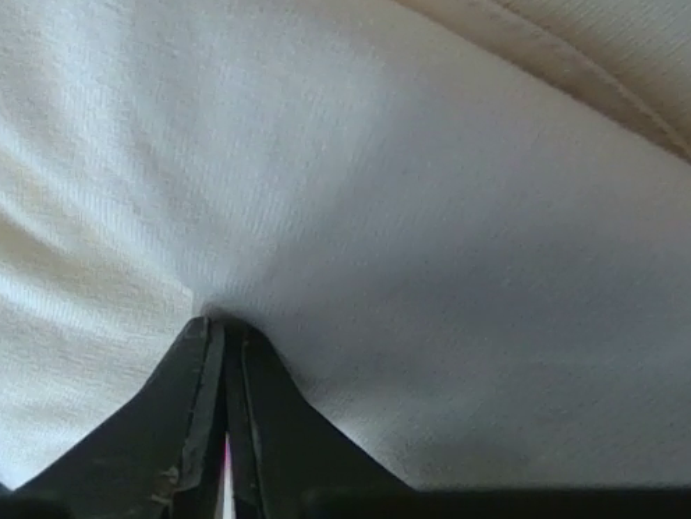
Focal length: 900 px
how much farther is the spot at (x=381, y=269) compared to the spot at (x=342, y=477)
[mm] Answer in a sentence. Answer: From the viewpoint, the spot at (x=381, y=269) is farther than the spot at (x=342, y=477) by approximately 29 millimeters.
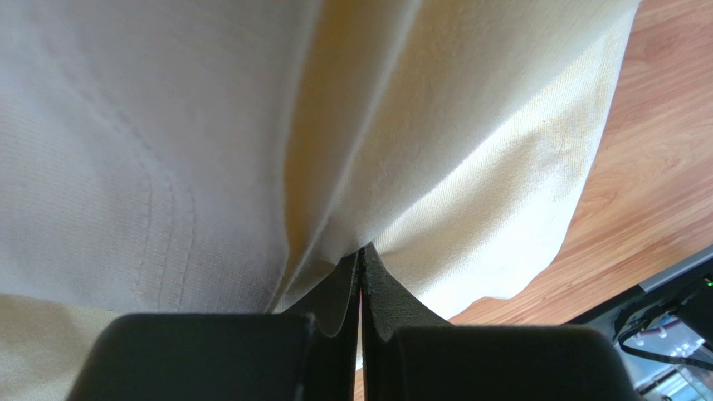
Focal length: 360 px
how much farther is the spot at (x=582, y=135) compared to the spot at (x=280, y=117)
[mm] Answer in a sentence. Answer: From the viewpoint, the spot at (x=582, y=135) is farther than the spot at (x=280, y=117) by approximately 54 millimeters.
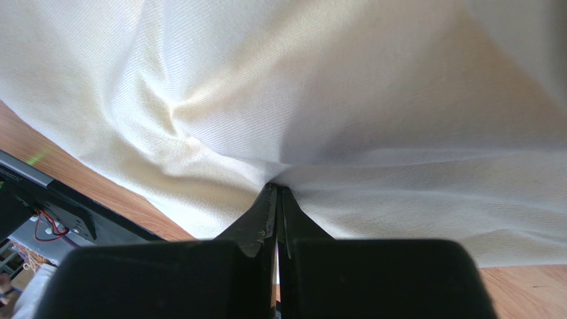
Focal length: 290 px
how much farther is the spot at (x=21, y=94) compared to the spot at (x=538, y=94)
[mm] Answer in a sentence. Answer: From the viewpoint, the spot at (x=21, y=94) is farther than the spot at (x=538, y=94) by approximately 97 millimeters.
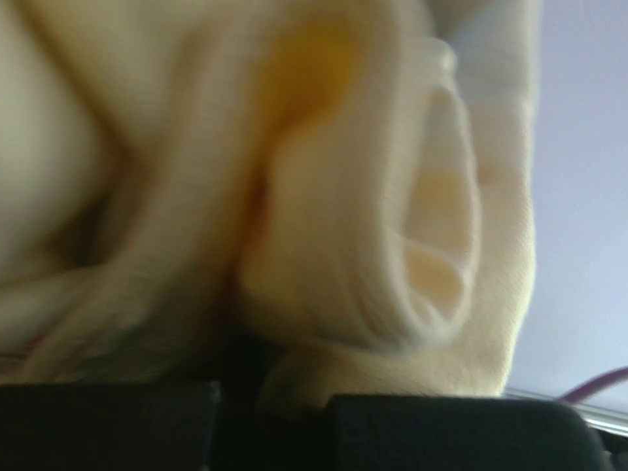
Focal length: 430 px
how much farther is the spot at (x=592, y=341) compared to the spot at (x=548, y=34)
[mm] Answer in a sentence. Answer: From the viewpoint, the spot at (x=592, y=341) is farther than the spot at (x=548, y=34) by approximately 293 millimeters.
